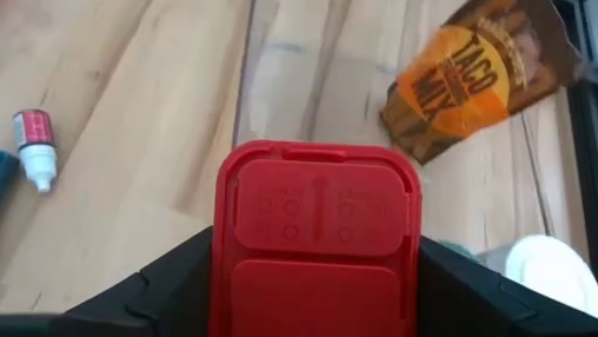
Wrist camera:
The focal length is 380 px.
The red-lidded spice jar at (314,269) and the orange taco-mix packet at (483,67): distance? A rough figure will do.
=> 0.20 metres
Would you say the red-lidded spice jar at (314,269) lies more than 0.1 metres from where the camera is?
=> No
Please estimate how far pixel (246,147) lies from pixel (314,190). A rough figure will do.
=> 0.02 metres
